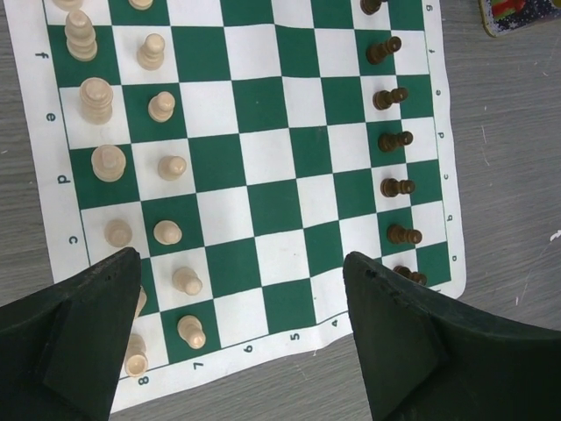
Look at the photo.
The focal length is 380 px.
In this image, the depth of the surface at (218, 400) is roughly 26.4 cm.
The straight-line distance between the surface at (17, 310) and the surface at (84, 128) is 17.0 cm.
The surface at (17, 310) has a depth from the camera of 8.0 cm.
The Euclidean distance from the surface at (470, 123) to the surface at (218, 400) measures 32.4 cm.
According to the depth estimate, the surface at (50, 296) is 9.0 cm from the camera.
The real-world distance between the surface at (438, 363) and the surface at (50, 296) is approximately 9.0 cm.
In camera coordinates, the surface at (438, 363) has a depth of 7.7 cm.
